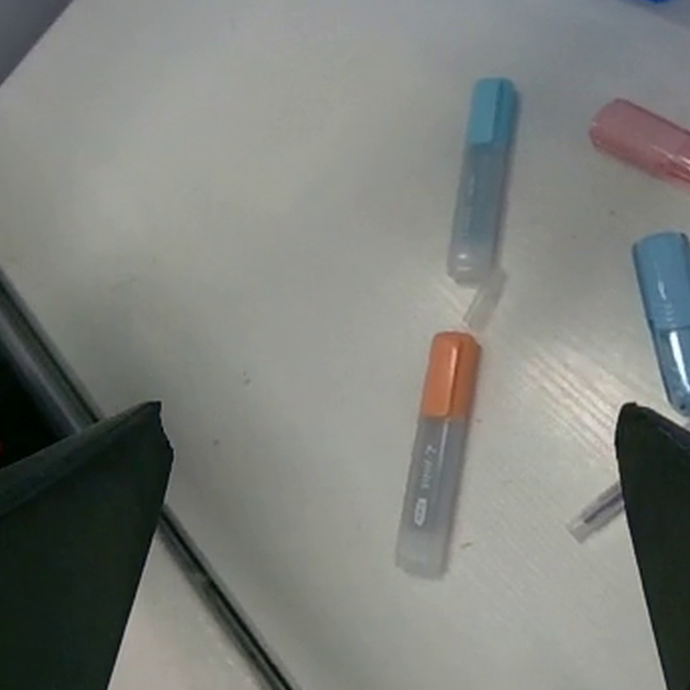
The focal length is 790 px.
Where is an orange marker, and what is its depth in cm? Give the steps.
Pixel: (453, 349)
Edge pixels: (418, 576), (459, 334)
Size in the image = √((459 − 418)² + (576 − 334)²) = 245 px
Actual size ≈ 11.9 cm
Distance from the camera = focal length × actual size / size in the image = 790 × 11.9 / 245 = 38.4 cm
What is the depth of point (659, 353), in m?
0.355
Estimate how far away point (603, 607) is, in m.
0.338
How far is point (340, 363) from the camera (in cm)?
43.0
